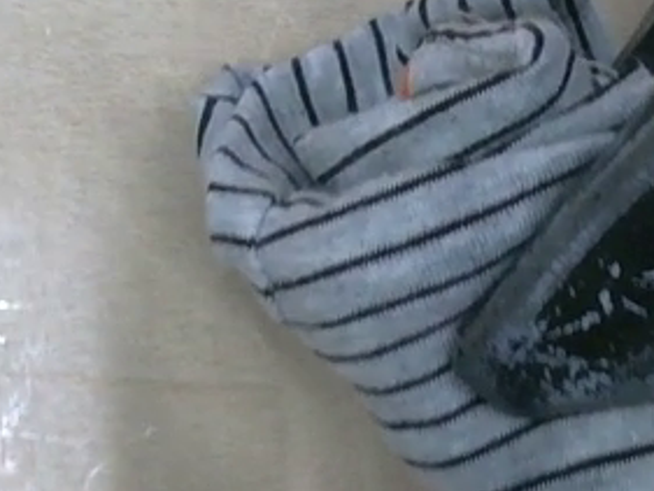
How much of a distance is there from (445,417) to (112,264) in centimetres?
5.9

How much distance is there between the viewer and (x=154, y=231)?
157 millimetres

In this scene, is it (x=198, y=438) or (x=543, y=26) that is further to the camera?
(x=198, y=438)

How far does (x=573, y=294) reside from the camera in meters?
0.11

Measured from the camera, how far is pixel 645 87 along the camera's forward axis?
116mm

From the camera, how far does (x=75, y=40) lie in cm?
15.4

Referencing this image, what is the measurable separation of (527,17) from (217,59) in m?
0.05

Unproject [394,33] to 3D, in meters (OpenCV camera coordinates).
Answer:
(0.010, -0.029, 0.141)

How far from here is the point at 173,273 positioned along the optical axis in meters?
0.16

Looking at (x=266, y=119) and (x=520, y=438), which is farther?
(x=266, y=119)

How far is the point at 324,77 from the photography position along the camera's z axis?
0.463ft

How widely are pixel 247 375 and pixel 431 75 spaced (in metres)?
0.06

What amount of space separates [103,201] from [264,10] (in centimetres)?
3.6

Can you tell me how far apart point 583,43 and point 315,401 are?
0.07m

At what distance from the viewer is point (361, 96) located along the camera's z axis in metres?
0.14

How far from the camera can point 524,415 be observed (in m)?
0.12

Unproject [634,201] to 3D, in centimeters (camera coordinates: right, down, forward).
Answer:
(3.1, -0.5, 10.0)

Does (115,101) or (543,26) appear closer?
(543,26)

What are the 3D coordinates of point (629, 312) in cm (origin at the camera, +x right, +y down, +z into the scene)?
(3.3, 0.7, 10.7)

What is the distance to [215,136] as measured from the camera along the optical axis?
5.56 inches
